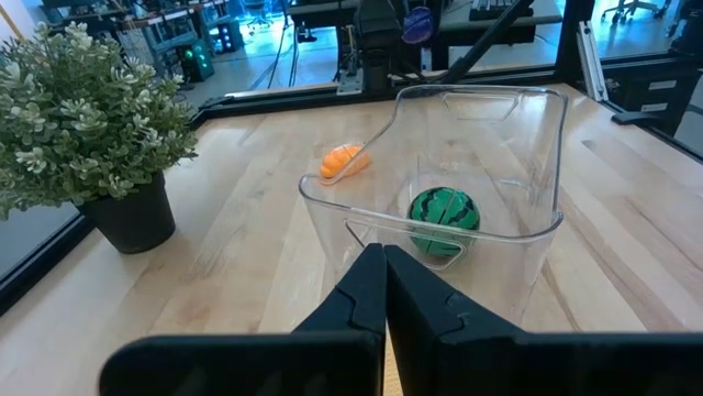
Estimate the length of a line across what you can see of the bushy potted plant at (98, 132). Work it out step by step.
Physical size ≈ 17.6 cm
Endpoints: (98, 41), (98, 227)
Size in pixels = 227 − 41 = 186 px
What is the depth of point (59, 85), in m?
0.284
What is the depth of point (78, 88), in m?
0.289
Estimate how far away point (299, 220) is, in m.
0.408
